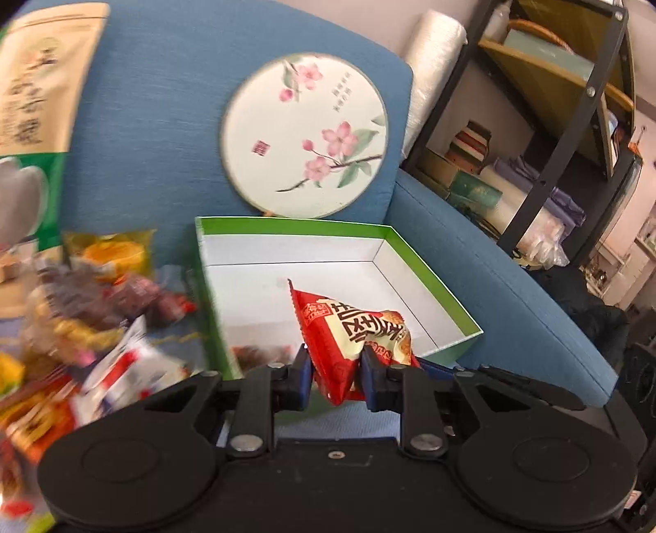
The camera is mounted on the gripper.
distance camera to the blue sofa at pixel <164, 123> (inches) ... 10
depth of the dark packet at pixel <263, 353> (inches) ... 11
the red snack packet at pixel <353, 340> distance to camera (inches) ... 6
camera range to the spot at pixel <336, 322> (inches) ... 6
